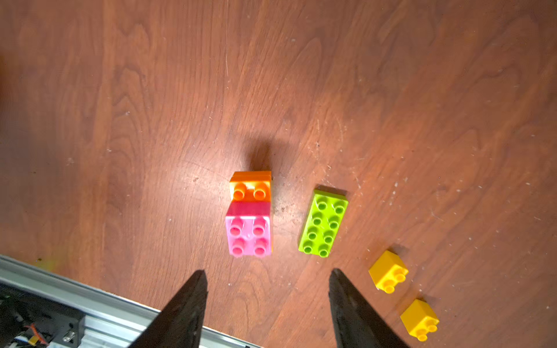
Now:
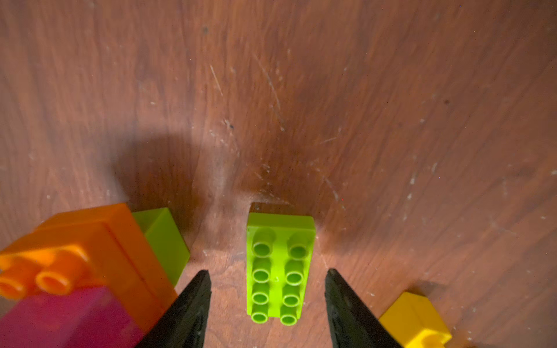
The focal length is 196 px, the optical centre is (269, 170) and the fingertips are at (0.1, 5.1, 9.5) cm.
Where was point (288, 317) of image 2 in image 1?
[324, 251]
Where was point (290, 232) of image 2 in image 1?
[335, 200]
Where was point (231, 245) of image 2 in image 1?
[299, 207]
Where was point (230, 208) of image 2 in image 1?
[305, 185]
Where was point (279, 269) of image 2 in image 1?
[325, 220]
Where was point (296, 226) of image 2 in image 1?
[339, 198]
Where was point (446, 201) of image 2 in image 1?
[410, 197]
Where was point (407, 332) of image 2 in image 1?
[385, 267]
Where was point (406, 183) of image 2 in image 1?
[393, 185]
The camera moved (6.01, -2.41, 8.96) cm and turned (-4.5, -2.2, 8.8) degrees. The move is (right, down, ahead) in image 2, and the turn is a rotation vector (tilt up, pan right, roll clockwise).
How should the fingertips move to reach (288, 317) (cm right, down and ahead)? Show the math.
Same point in image 1: (324, 251)
Lens distortion: small
With the camera's turn undone = (324, 251) rotated by (4.5, 2.2, -8.8) degrees = (341, 225)
Disparity in y = 225 − 317 = -92 px
Pixels from centre = 225 − 170 = 55 px
Depth = (focal length × move down − pixels from centre × move ahead) ÷ disparity = (196 × (-2.41) − 55 × 8.96) ÷ (-92) = (-472.36 − 492.8) ÷ (-92) = -965.16 ÷ (-92) = 10.5 cm
Right of the camera ≈ 1.0 cm
Down from the camera ≈ 7.3 cm
Offset = (right, down, depth) − fingertips = (1.0, 7.3, 10.5) − (0.1, 5.1, 9.5) = (0.9, 2.2, 1.0) cm
Would closing now pinch that exact spot? no
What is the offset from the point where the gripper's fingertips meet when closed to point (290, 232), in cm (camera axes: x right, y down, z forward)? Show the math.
Same point in image 1: (335, 200)
Lens distortion: small
With the camera's turn undone = (335, 200) rotated by (4.5, 2.2, -8.8) degrees = (346, 174)
Disparity in y = 174 − 232 = -58 px
Pixels from centre = 174 − 170 = 4 px
Depth = (focal length × move down − pixels from centre × move ahead) ÷ disparity = (196 × (-2.41) − 4 × 8.96) ÷ (-58) = (-472.36 − 35.84) ÷ (-58) = -508.2 ÷ (-58) = 8.8 cm
Right of the camera ≈ 0.9 cm
Down from the camera ≈ 2.6 cm
Offset = (right, down, depth) − fingertips = (0.9, 2.6, 8.8) − (0.1, 5.1, 9.5) = (0.8, -2.5, -0.7) cm
Would closing now pinch that exact spot? no
